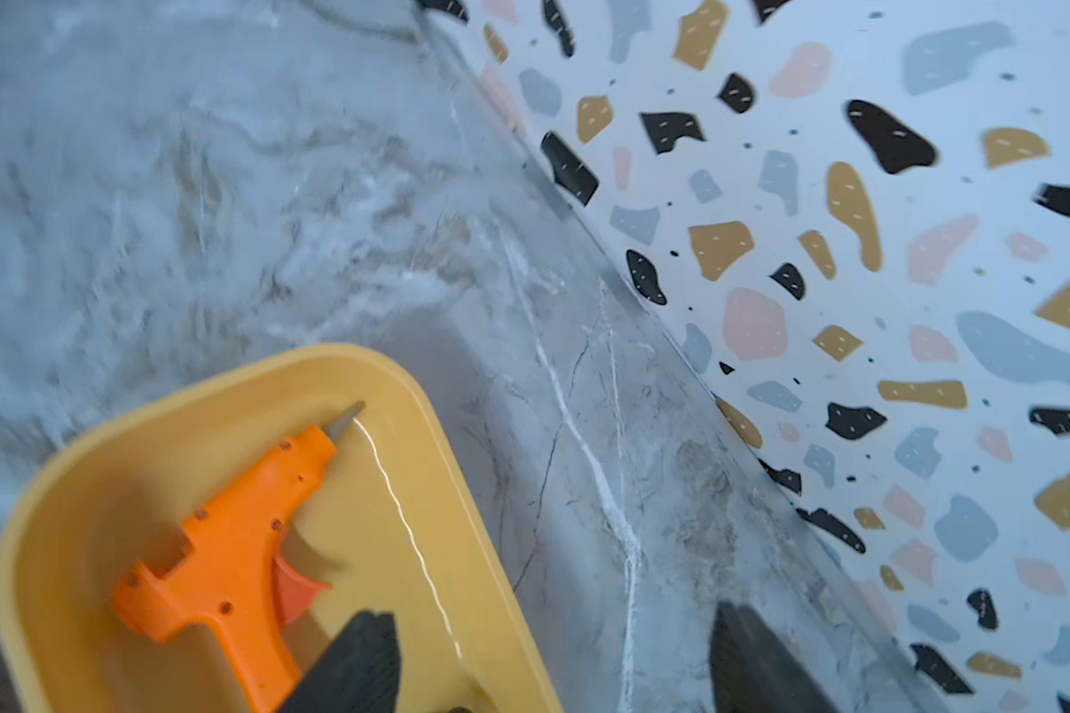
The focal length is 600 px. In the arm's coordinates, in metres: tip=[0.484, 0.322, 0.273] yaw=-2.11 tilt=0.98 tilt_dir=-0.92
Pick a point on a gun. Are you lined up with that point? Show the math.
Gun: at (229, 588)
Spot straight below the gripper: (319, 600)
Offset right in the image ≈ -0.041 m
Offset up in the image ≈ 0.005 m
Image right, in the arm's axes = (cos(yaw), sin(yaw)) = (cos(-2.11), sin(-2.11)) = (-0.513, -0.858)
Image up, in the arm's axes = (-sin(yaw), cos(yaw)) = (0.858, -0.513)
Move = offset right × image right + offset up × image up = -0.041 × (-0.513, -0.858) + 0.005 × (0.858, -0.513) = (0.025, 0.033) m
Goal = tip + move = (0.484, 0.322) + (0.025, 0.033) = (0.509, 0.355) m
Length of the move = √(0.025² + 0.033²) = 0.041 m
Lined up (within 0.02 m)? 0.041 ≥ 0.02, so no
